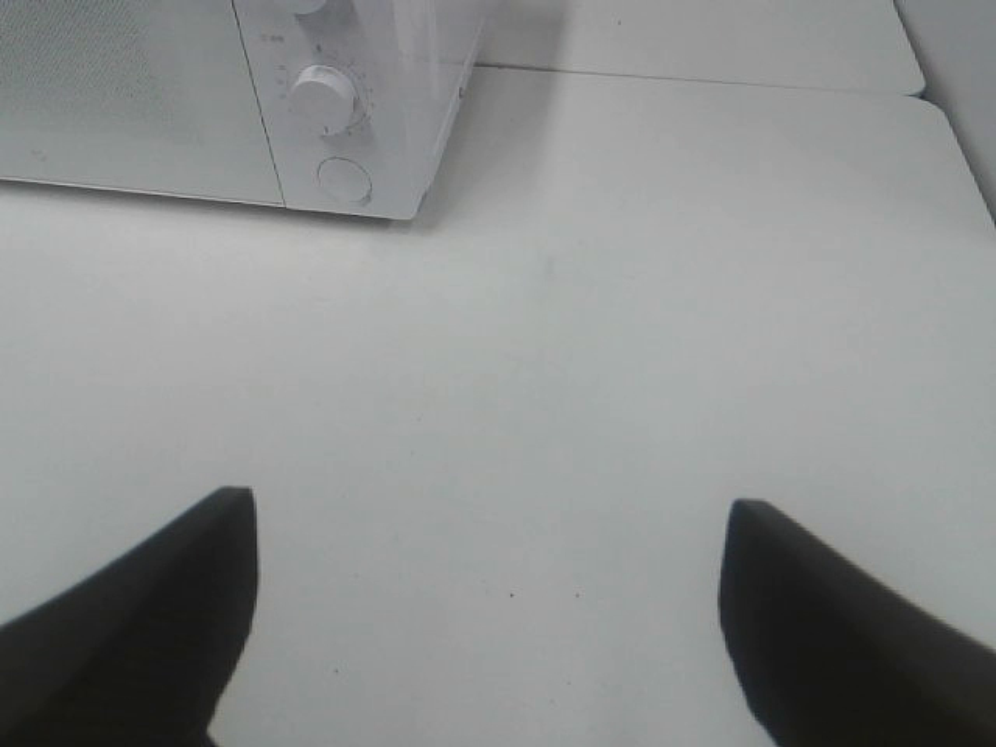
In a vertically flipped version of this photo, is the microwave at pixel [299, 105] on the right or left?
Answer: left
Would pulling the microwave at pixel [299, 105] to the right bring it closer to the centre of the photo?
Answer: yes
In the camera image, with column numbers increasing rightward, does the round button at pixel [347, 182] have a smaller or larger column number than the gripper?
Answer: smaller
